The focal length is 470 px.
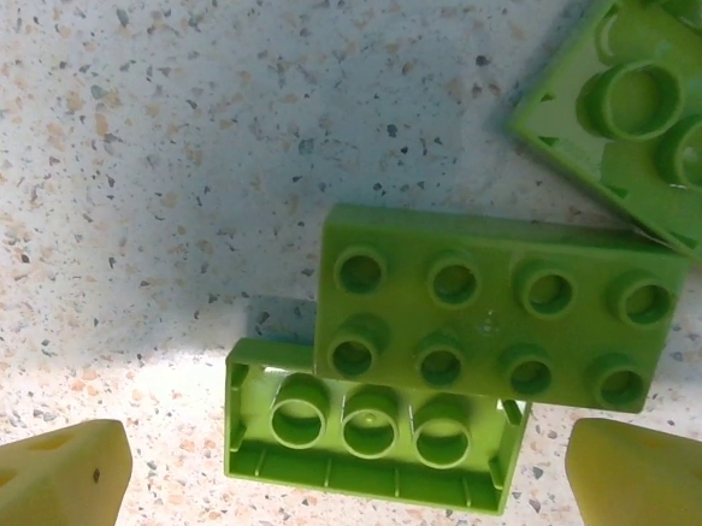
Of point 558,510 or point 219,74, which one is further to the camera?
point 558,510

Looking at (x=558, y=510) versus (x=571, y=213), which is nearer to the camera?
(x=571, y=213)

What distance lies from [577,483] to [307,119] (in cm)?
8.9

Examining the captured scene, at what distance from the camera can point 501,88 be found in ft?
0.30

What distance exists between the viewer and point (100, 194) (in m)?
0.10

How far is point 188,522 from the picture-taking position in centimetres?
13.0

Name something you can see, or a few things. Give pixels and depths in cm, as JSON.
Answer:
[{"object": "eight-stud brick", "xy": [495, 306], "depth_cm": 8.5}, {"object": "upturned brick", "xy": [375, 426], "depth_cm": 11.0}]

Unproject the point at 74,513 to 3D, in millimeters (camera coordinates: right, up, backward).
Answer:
(-45, -41, -75)

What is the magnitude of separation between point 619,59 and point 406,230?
48 mm

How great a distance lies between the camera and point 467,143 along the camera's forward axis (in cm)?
9.6

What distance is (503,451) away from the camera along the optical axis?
0.11 m

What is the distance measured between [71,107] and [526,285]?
0.325 ft

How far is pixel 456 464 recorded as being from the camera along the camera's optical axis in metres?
0.10

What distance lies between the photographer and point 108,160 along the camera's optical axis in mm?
102

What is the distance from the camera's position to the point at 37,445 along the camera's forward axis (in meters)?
0.08

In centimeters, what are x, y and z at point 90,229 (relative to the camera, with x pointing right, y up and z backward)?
(-6.0, 0.8, -10.7)
